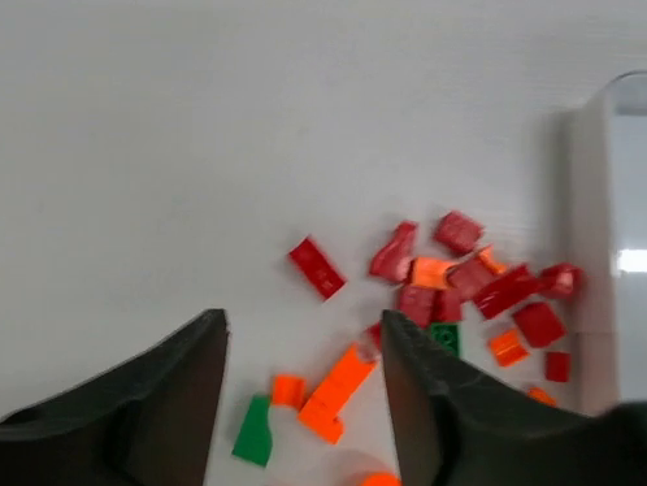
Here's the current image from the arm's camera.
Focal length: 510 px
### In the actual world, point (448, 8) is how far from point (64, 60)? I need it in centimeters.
23.2

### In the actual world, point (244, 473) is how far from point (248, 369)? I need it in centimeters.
5.4

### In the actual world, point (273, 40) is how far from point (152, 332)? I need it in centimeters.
18.3

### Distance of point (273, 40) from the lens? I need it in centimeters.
30.7

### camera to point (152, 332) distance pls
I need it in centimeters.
27.3

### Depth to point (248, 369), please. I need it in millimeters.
271

